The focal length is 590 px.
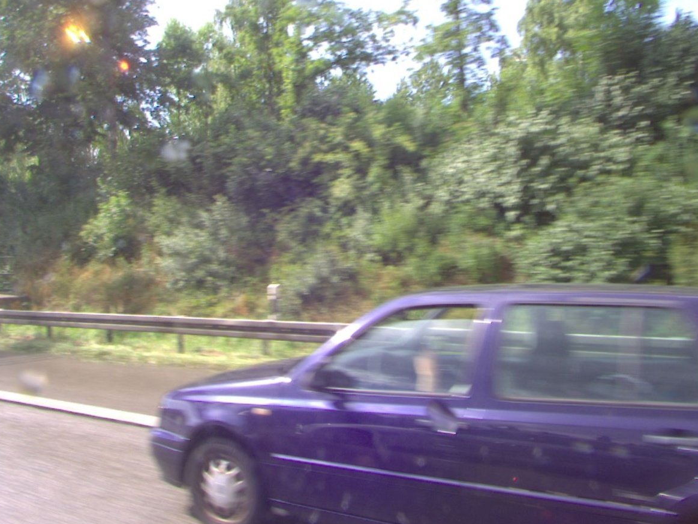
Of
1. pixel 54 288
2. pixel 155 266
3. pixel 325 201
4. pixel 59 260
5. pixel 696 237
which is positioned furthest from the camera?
pixel 59 260

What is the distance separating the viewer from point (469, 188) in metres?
13.0

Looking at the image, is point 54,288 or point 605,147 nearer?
point 605,147

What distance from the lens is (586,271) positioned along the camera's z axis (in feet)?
33.5

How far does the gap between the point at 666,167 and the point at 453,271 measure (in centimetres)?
455

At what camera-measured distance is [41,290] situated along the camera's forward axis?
17.9m

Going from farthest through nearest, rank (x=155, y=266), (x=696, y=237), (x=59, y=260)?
(x=59, y=260) → (x=155, y=266) → (x=696, y=237)

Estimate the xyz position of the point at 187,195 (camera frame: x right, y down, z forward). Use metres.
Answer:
(-5.47, -2.17, 19.66)

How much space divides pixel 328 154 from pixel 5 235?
13578 mm

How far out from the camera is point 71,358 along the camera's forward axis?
10.5 metres

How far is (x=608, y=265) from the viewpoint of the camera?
1000cm

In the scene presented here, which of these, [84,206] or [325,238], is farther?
[84,206]

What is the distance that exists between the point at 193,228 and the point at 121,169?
22.3 ft

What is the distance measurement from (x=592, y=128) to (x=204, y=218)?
30.4 ft

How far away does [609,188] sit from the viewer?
36.8 ft

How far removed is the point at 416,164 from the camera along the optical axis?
15378 mm

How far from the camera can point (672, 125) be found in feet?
41.3

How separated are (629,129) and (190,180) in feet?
40.6

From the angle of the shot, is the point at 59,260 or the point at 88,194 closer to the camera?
the point at 59,260

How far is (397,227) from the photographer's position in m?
13.0

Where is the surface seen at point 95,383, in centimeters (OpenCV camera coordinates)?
(-360, 164, 813)

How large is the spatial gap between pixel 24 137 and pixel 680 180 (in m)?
27.2

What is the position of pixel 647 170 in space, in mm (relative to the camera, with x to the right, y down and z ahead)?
(6013, -1770, 12261)
